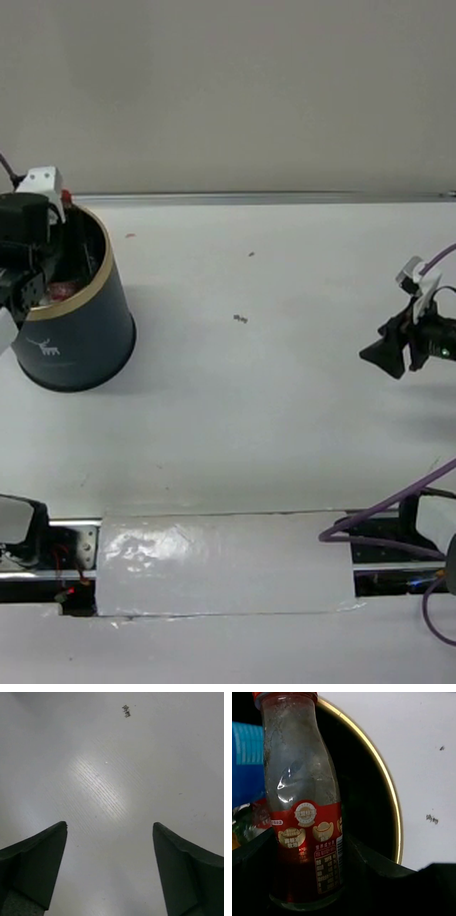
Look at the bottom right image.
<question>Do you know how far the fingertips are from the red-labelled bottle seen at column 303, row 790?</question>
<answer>59mm</answer>
